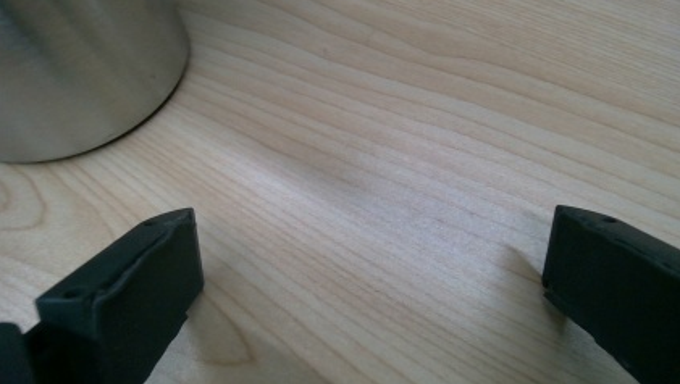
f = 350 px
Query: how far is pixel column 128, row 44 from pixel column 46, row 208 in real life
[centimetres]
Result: 5.7 centimetres
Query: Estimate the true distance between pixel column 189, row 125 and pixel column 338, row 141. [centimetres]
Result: 5.2 centimetres
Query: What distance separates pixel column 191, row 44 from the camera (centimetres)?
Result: 14.0 centimetres
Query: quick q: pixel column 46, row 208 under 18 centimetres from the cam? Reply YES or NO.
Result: YES
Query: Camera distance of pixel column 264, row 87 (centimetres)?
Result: 13.0 centimetres
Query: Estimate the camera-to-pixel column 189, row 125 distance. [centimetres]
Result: 12.2 centimetres
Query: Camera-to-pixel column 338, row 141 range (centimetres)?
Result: 12.1 centimetres
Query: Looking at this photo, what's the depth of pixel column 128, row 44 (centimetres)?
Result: 10.5 centimetres
